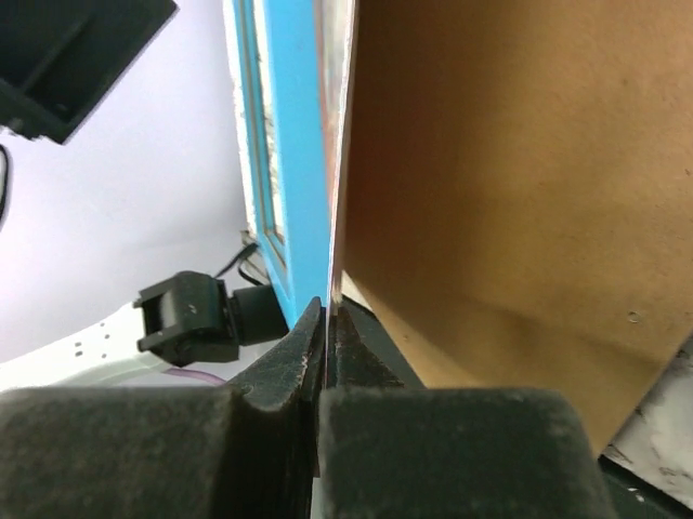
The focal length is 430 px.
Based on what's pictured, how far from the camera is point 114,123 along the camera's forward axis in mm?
619

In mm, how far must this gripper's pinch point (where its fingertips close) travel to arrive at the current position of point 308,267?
65

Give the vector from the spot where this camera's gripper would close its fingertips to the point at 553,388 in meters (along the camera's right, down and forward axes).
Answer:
(0.080, 0.027, 0.005)

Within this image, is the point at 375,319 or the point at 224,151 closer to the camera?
the point at 375,319

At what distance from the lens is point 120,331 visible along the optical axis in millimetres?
399

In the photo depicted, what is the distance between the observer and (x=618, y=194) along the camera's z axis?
122 mm

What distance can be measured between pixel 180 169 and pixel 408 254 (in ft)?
1.813

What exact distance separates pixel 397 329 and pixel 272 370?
6.83 inches

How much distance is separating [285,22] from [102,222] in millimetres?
577

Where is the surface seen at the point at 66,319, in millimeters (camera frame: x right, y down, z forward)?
(-436, 88, 645)

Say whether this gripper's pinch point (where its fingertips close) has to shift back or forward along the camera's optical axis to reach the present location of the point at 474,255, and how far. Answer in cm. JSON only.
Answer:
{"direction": "forward", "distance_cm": 3.3}

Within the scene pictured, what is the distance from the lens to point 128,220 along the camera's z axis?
0.654 metres

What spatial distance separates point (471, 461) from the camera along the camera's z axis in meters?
0.030

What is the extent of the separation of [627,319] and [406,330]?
13.3cm

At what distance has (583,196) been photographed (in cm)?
13.2

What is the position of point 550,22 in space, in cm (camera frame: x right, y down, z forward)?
(6.3, -7.6, 13.3)

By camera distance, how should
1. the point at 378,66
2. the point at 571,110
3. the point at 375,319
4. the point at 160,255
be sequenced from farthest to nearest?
the point at 160,255 > the point at 375,319 > the point at 378,66 > the point at 571,110

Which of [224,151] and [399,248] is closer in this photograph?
[399,248]

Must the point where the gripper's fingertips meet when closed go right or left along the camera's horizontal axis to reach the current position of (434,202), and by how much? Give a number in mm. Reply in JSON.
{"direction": "right", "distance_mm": 45}

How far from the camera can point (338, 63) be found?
21.0 cm

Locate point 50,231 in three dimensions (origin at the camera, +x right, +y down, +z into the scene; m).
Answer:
(-0.439, -0.045, 0.615)

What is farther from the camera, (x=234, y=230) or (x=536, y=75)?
(x=234, y=230)

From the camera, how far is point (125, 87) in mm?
615

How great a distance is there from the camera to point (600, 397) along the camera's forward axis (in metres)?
0.137

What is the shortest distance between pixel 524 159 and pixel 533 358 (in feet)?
0.245

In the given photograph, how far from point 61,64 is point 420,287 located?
199 millimetres

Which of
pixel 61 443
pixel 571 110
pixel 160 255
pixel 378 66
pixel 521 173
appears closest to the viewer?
pixel 61 443
